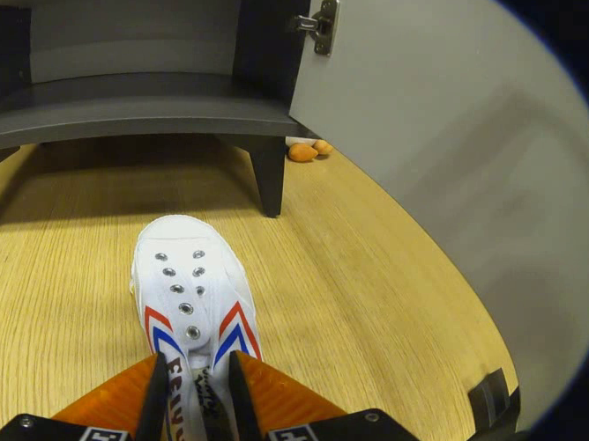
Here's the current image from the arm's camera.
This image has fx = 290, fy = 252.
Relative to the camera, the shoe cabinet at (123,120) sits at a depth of 15.4 centimeters.
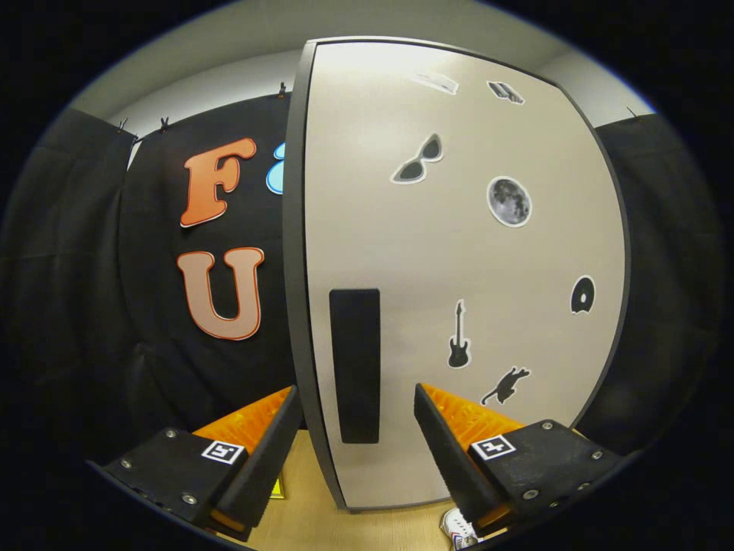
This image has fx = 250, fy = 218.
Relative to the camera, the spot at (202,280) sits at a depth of 58.3 centimeters.
